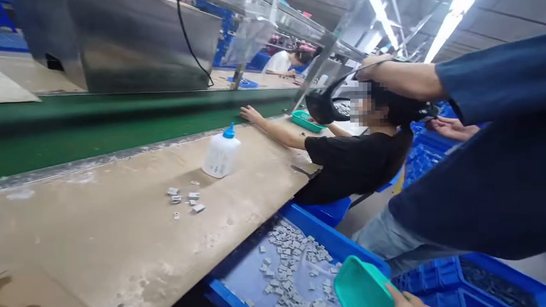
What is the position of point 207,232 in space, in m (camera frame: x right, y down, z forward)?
(-0.138, 0.222, 0.408)

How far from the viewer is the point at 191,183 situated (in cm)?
51.0

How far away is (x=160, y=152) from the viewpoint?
1.883 feet

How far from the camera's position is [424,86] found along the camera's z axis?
497 mm

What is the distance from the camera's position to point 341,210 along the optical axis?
102.3 centimetres

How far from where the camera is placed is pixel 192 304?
61.5cm

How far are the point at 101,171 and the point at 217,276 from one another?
453 millimetres

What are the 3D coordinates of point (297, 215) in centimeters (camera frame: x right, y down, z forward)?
(8.9, 31.1, 76.1)

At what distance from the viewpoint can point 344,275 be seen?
0.502 m

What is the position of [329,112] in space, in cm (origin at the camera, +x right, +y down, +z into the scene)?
(16.6, -15.9, 67.4)

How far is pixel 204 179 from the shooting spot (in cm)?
54.9

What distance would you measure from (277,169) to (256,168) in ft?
0.242

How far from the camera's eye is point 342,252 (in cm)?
66.3

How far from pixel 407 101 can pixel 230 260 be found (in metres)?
0.879

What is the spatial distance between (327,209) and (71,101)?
1135 millimetres

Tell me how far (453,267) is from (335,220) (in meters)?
0.929

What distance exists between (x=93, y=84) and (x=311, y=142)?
839 mm

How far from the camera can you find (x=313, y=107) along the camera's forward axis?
0.667 meters
